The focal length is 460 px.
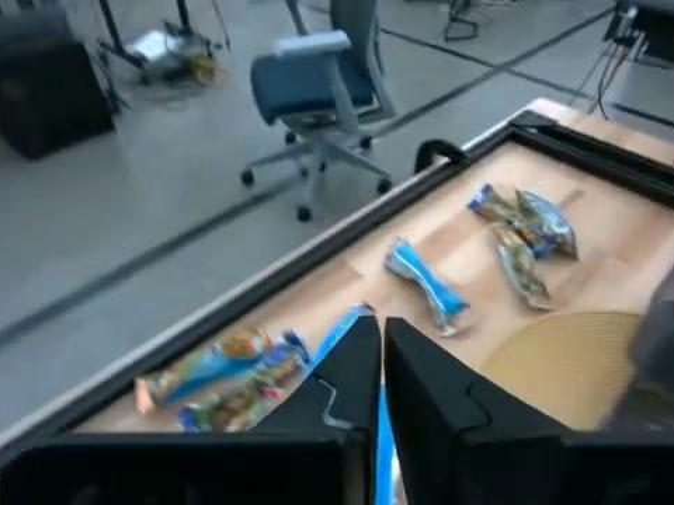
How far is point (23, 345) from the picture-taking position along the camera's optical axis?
58.87 inches

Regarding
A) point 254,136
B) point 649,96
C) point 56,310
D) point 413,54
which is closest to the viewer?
point 56,310

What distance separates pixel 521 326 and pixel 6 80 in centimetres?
252.2

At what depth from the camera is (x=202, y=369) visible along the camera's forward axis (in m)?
0.42

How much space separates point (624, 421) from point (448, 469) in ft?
1.42

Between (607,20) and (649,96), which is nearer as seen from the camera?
(649,96)

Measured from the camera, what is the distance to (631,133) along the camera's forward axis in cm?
75.5

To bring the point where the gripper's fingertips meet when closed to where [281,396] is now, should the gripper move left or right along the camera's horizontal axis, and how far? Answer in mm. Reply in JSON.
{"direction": "left", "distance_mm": 63}

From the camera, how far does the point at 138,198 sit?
206.2 cm

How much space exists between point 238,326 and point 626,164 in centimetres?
61.5

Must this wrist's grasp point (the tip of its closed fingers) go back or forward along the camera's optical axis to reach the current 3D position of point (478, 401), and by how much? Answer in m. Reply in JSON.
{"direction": "back", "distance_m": 0.045}

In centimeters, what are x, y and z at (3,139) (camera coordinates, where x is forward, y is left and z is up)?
(247.8, 182.5, 61.9)

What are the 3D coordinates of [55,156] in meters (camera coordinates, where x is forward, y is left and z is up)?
(2.352, 1.460, 0.499)

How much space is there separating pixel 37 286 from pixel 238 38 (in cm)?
250.1

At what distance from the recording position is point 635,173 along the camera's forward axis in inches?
25.83

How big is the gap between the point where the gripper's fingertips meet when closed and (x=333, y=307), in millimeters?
397

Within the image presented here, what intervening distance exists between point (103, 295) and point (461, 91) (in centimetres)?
223.6

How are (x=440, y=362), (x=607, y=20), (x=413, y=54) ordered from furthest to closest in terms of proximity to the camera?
(x=607, y=20) > (x=413, y=54) > (x=440, y=362)

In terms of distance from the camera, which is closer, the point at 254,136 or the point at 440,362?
the point at 440,362

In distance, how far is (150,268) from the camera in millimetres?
1737

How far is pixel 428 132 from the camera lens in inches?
94.58

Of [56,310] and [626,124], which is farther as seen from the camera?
[626,124]

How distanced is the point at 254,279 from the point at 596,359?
369 mm

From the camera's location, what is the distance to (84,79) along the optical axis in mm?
2333

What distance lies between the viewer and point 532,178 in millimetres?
671

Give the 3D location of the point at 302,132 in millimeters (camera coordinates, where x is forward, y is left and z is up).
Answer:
(1829, 138, 481)

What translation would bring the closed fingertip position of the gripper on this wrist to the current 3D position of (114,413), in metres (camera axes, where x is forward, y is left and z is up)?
(0.307, 0.216, -0.128)
